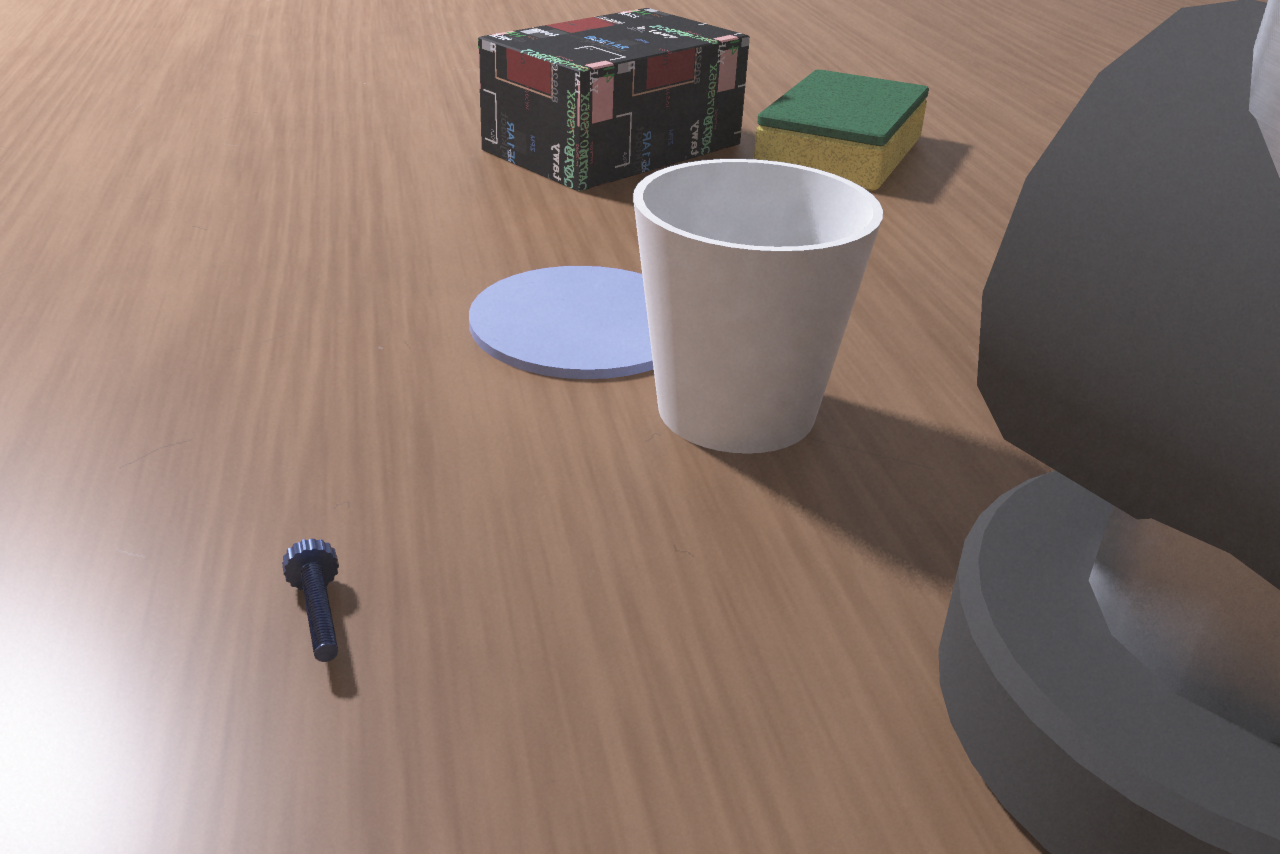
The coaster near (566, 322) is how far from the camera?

17.3 inches.

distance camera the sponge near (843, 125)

22.9 inches.

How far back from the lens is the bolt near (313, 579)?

11.7 inches.

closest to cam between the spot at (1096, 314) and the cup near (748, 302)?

The spot at (1096, 314).

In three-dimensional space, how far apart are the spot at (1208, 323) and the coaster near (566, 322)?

10.8 inches.

